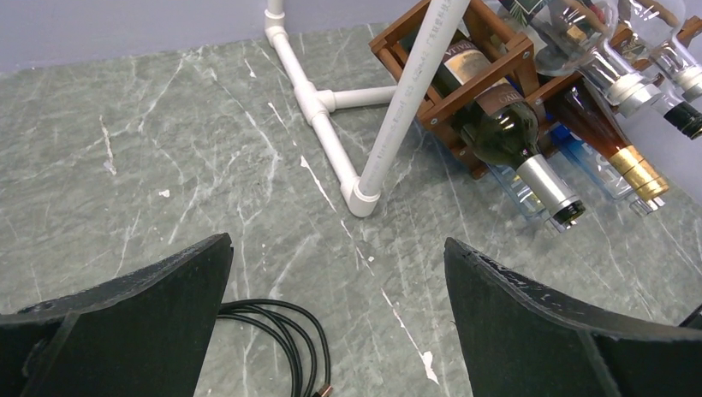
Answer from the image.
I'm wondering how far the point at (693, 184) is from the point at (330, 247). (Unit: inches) Best guess: 27.7 inches.
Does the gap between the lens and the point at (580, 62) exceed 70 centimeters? no
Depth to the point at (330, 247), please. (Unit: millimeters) Somewhere near 445 millimeters.
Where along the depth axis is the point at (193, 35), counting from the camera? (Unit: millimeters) The point at (193, 35) sits about 590 millimeters away.
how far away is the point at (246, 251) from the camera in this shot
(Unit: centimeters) Looks like 42.1 centimeters.
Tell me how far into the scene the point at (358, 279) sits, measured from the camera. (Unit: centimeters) 42.8 centimeters or so.
